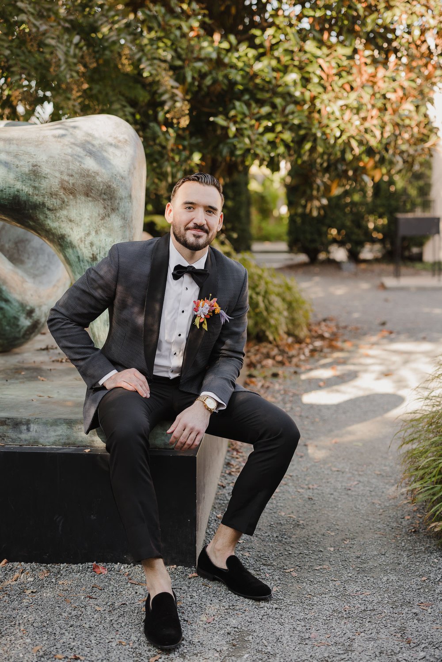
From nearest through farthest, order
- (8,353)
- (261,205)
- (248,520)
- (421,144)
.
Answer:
1. (248,520)
2. (8,353)
3. (421,144)
4. (261,205)

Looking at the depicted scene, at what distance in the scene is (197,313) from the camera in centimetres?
279

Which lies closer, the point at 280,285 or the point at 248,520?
the point at 248,520

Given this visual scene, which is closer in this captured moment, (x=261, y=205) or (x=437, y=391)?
(x=437, y=391)

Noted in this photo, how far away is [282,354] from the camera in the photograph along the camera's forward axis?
689 cm

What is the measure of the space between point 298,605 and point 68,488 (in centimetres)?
105

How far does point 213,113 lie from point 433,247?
774 cm

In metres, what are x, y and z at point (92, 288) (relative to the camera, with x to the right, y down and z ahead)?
(-0.52, -0.18, 2.78)

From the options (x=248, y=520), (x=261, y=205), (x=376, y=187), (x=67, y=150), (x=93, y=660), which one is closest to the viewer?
(x=93, y=660)

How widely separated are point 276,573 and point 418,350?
452 cm

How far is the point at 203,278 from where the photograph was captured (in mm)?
2871

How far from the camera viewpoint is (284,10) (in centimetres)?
632

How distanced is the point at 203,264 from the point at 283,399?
109 inches

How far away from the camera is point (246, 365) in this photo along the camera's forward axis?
20.2 feet

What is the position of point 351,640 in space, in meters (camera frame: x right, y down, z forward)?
(0.46, 1.10, 2.41)

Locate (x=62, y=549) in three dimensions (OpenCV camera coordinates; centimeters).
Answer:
(-68, 94, 292)

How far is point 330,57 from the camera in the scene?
586 centimetres

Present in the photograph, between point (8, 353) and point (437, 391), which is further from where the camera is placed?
point (437, 391)

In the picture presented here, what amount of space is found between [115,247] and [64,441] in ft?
2.84

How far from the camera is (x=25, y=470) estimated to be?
2879mm

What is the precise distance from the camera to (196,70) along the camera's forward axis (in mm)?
5672

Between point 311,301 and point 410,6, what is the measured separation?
11.1ft

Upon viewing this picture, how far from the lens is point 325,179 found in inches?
293
